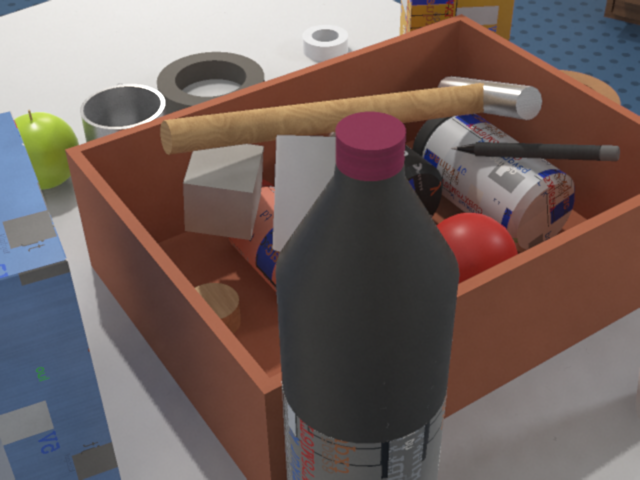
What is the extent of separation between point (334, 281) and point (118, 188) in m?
0.397

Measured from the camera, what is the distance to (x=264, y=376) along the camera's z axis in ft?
1.809

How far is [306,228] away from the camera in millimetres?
432

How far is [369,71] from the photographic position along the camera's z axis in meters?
0.861

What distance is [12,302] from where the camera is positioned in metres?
0.496

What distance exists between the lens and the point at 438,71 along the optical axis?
91.3 centimetres

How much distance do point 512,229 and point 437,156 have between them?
0.330 feet

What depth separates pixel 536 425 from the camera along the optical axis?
0.672m

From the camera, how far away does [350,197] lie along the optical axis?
41.0 cm

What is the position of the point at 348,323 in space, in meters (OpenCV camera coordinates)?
(0.013, 0.037, 0.420)

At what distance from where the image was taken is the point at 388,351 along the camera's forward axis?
1.406 ft

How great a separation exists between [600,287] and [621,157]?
5.30 inches

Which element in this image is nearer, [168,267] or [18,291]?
[18,291]

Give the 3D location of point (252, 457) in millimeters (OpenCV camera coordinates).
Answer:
(-43, 140, 609)

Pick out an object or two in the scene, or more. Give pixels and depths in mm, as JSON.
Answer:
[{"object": "cube", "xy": [223, 190], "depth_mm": 705}, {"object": "jar", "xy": [497, 180], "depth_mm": 782}]

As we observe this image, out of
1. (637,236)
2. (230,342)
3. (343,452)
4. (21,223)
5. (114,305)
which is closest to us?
(343,452)

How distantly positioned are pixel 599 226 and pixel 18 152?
1.271 ft

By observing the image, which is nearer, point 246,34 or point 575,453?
point 575,453
